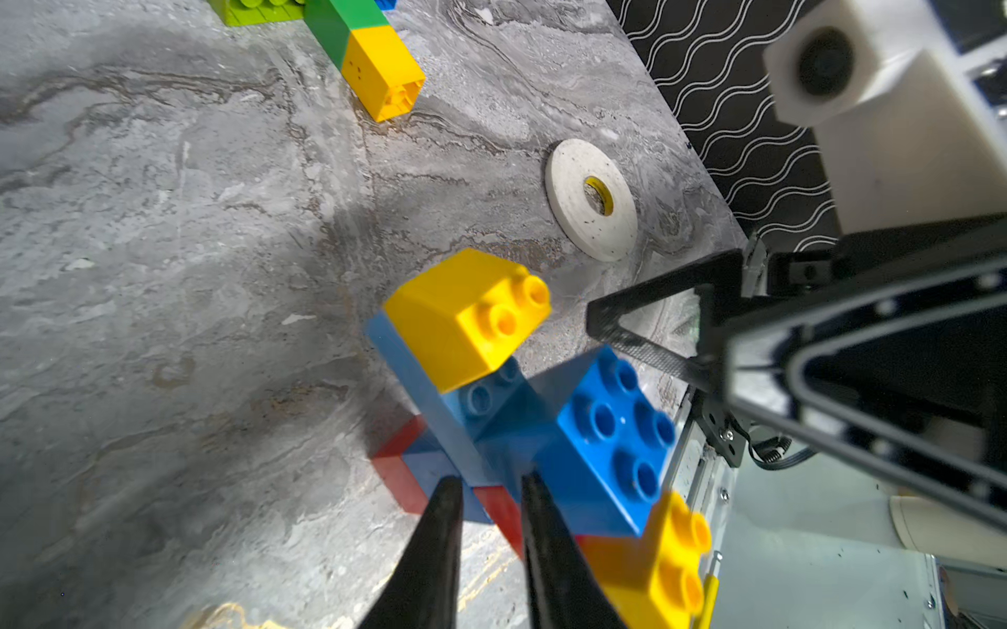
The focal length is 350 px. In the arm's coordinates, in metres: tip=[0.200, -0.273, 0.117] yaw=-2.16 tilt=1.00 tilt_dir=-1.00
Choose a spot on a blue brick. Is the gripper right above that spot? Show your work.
Blue brick: pixel (582, 429)
Spot straight below the gripper: (398, 483)
Error right in the picture: about 0.009 m
Error up in the picture: about 0.015 m
Picture right, in the arm's axes = (cos(yaw), sin(yaw)) = (cos(-2.16), sin(-2.16)) = (-0.556, -0.831)
Picture up, in the arm's axes = (-sin(yaw), cos(yaw)) = (0.831, -0.556)
Move = error right * picture right + error up * picture up = 0.009 * (-0.556, -0.831) + 0.015 * (0.831, -0.556) = (0.007, -0.016) m
Goal = tip + move = (0.200, -0.273) + (0.007, -0.016) = (0.207, -0.289) m
Length of the move = sqrt(0.007^2 + (-0.016)^2) = 0.017 m
Lined up (within 0.02 m)? 0.017 < 0.02, so yes
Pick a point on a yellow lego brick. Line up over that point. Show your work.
Yellow lego brick: pixel (467, 311)
Spot straight below the gripper: (398, 483)
Error right in the picture: about -0.018 m (measured parallel to the ground, though from here the point appears right of the landing spot)
Error up in the picture: about 0.042 m
Picture right, in the arm's axes = (cos(yaw), sin(yaw)) = (cos(-2.16), sin(-2.16)) = (-0.556, -0.831)
Picture up, in the arm's axes = (-sin(yaw), cos(yaw)) = (0.831, -0.556)
Move = error right * picture right + error up * picture up = -0.018 * (-0.556, -0.831) + 0.042 * (0.831, -0.556) = (0.045, -0.008) m
Goal = tip + move = (0.200, -0.273) + (0.045, -0.008) = (0.245, -0.281) m
Length of the move = sqrt(0.045^2 + (-0.008)^2) = 0.046 m
Lined up before the move (within 0.02 m)? 0.046 >= 0.02, so no
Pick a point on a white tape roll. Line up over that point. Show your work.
White tape roll: pixel (603, 232)
Spot straight below the gripper: (398, 483)
Error right in the picture: about 0.179 m
Error up in the picture: about 0.193 m
Picture right, in the arm's axes = (cos(yaw), sin(yaw)) = (cos(-2.16), sin(-2.16)) = (-0.556, -0.831)
Picture up, in the arm's axes = (-sin(yaw), cos(yaw)) = (0.831, -0.556)
Move = error right * picture right + error up * picture up = 0.179 * (-0.556, -0.831) + 0.193 * (0.831, -0.556) = (0.061, -0.256) m
Goal = tip + move = (0.200, -0.273) + (0.061, -0.256) = (0.261, -0.529) m
Length of the move = sqrt(0.061^2 + (-0.256)^2) = 0.263 m
Lined up before the move (within 0.02 m)? 0.263 >= 0.02, so no
